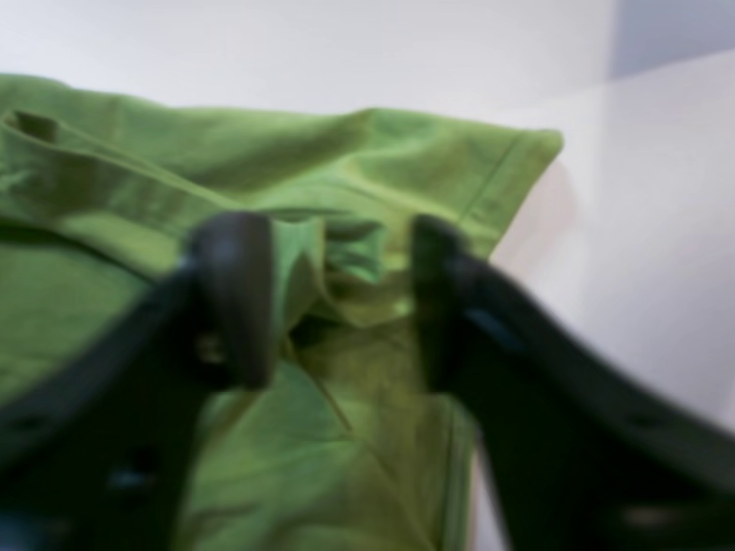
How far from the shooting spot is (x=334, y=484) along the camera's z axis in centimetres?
14.0

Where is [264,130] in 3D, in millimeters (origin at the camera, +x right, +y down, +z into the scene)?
(-38, -53, 151)

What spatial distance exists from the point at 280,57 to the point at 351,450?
16.7cm

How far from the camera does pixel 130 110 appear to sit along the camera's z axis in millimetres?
147

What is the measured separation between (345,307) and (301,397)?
36 millimetres

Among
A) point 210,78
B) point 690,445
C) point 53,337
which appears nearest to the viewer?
point 690,445

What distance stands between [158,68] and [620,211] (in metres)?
0.221

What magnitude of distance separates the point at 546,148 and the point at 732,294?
134 mm

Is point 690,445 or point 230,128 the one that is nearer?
point 690,445

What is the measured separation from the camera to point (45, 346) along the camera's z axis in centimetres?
13.9

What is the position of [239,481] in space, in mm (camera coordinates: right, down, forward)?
(-44, 71, 141)

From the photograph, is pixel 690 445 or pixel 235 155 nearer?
pixel 690 445

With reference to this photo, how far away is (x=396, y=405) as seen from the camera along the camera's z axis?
153 millimetres

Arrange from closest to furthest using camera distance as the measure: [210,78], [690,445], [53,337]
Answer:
[690,445]
[53,337]
[210,78]

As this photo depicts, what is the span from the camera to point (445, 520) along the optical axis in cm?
15.2

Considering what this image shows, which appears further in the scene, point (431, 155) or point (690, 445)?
point (431, 155)

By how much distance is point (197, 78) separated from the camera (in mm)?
179

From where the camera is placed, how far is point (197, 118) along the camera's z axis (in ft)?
0.490

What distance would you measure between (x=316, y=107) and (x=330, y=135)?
41 millimetres

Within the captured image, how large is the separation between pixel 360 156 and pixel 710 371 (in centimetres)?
19.3

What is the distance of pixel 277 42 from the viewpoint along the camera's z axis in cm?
18.6

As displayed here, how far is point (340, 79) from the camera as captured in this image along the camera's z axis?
190mm

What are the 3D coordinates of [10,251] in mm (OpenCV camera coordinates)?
(-128, -9, 141)
